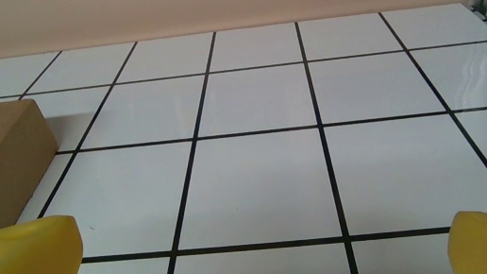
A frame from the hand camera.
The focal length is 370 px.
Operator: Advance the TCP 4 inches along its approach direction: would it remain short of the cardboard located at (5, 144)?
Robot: Yes.
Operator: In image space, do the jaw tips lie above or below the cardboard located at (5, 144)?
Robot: Below.
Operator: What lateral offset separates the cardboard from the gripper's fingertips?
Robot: Left 6.8 inches.
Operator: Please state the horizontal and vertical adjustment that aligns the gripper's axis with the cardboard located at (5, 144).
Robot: Left 6.8 inches and down 2.7 inches.
